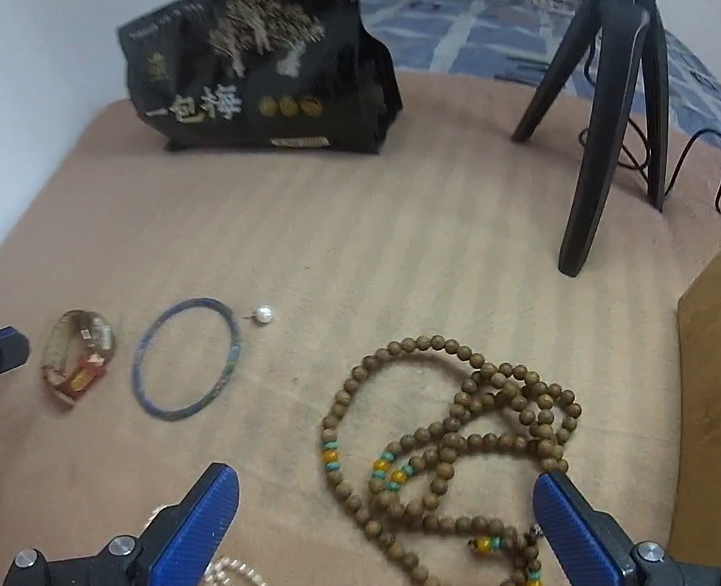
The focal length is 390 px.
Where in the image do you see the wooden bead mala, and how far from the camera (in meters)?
(448,462), 0.136 meters

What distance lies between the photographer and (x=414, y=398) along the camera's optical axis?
15.7 centimetres

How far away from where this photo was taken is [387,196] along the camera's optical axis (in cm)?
23.5

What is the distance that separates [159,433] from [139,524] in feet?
0.156

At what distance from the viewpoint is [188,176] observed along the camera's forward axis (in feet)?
0.942

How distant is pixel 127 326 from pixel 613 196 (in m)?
0.327

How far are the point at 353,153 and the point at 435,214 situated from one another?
0.287 ft

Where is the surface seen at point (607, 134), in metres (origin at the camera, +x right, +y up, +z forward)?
(0.118, 0.084, 0.150)

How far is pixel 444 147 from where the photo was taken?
261mm

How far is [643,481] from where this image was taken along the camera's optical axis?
0.117m

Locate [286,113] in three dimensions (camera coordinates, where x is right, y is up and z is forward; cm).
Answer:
(-5.4, 13.1, 25.4)

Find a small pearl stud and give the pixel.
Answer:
[261,314]

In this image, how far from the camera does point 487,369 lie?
0.153 metres

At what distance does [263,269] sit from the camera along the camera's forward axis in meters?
0.212

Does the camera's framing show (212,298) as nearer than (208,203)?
Yes

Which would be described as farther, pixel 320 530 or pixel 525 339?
pixel 525 339

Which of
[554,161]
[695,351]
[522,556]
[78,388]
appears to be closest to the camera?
[522,556]

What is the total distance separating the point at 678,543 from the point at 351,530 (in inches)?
5.47

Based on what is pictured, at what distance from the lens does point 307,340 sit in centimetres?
18.1

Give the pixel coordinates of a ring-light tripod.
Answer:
(610,112)

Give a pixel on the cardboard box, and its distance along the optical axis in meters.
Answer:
(710, 374), 0.112 meters
